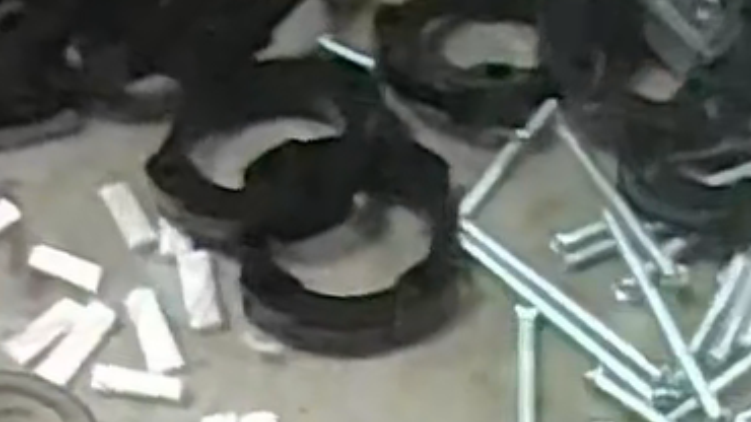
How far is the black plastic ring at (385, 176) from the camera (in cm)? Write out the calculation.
Endpoints: (378, 138), (378, 354)
True span ≈ 4.9 cm
Apparent span = 354 - 138 = 216 px
Focal length ≈ 1390 px
Depth = focal length × true span / apparent span = 1390 × 4.9 / 216 = 31.5 cm
